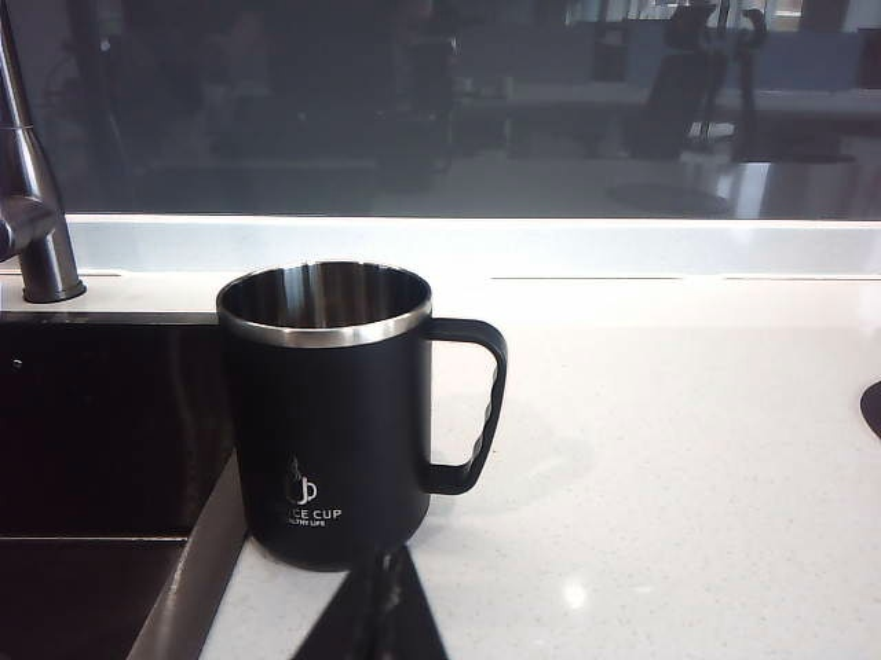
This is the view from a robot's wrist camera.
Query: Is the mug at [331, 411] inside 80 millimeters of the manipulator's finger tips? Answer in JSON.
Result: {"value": false}
